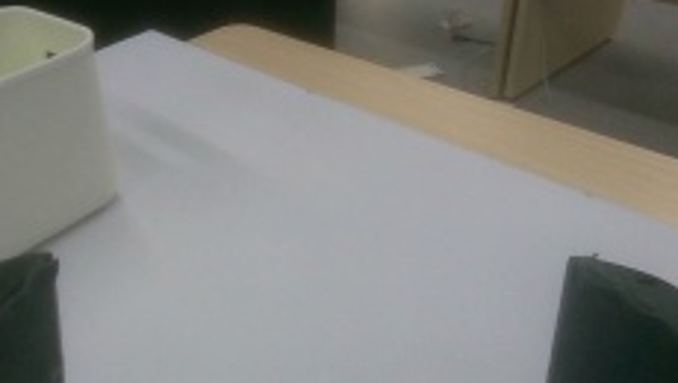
Work out how far the spot at x=479, y=166 is from the camera's viewpoint. From the viewpoint of this photo, the spot at x=479, y=166 is 38.7 cm away.
Can you tell if the spot at x=676, y=248 is closer to the camera than the spot at x=157, y=22? Yes
Let me know the depth of the spot at x=246, y=210. The z-distance from the camera to the spot at x=246, y=210 is 35.3 cm.
